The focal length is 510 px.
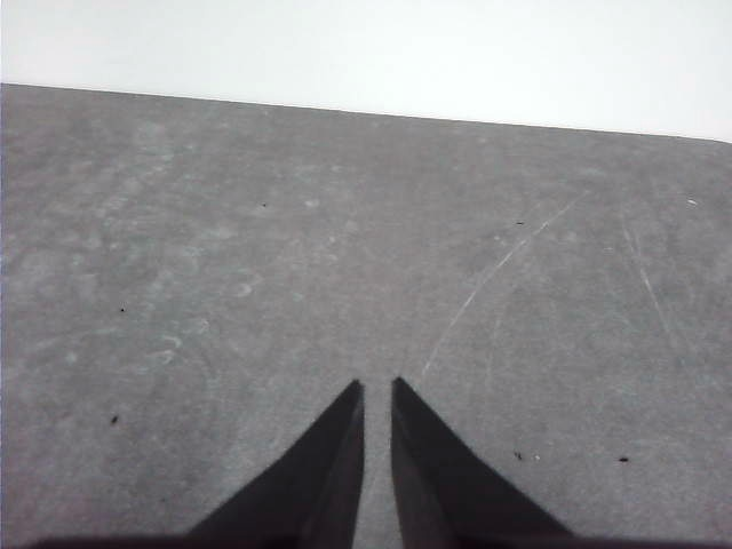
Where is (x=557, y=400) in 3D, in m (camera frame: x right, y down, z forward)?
(0.101, 0.071, 0.286)

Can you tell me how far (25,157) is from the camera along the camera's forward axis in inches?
19.17

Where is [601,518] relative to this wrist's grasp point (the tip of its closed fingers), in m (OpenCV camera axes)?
(0.099, 0.079, 0.106)

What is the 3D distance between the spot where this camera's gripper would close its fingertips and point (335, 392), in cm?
15.9

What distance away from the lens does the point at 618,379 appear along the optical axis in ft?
0.998

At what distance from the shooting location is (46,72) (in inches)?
26.08

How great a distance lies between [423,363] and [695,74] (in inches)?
22.87

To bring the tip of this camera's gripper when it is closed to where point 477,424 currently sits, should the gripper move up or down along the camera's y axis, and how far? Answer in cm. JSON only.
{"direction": "down", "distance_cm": 4.9}

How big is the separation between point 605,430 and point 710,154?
550 mm

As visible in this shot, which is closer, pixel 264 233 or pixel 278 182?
pixel 264 233

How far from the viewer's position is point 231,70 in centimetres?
65.5

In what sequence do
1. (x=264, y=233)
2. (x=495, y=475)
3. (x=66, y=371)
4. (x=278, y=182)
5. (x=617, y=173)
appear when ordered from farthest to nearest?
(x=617, y=173) → (x=278, y=182) → (x=264, y=233) → (x=66, y=371) → (x=495, y=475)

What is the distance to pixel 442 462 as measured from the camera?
8.4 centimetres

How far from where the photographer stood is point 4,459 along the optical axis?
0.227 meters

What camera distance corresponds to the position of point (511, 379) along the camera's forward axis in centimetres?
29.7

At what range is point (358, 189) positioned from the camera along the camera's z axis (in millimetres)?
491

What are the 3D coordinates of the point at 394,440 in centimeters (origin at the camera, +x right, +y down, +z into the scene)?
(0.4, 3.6, 11.0)

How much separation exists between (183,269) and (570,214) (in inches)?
13.51

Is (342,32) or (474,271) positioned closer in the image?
(474,271)

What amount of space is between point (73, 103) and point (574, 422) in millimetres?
649

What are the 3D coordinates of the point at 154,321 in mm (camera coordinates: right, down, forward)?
(-132, 29, 311)

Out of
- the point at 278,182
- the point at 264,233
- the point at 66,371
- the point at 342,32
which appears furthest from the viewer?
the point at 342,32

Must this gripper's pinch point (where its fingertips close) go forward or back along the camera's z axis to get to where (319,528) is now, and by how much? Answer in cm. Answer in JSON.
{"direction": "back", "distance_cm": 4.9}

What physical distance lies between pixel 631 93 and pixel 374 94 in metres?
0.325

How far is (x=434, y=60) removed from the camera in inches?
25.20

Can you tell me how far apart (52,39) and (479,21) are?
525 millimetres

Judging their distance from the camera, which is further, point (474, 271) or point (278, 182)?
point (278, 182)
